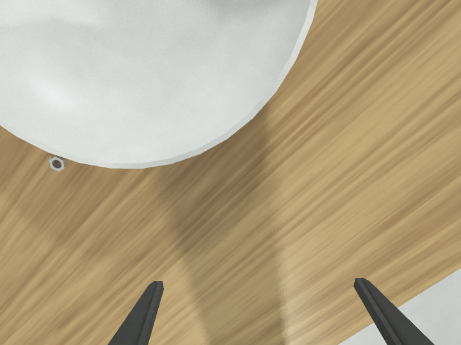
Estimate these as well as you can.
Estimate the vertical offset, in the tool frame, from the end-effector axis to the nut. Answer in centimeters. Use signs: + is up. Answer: 0.5
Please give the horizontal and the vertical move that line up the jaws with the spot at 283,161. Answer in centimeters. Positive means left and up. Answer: [-2.8, 0.9]
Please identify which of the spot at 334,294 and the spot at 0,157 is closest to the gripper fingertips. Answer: spot at 334,294
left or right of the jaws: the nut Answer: left
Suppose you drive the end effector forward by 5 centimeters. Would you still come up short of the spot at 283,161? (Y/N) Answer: Y.
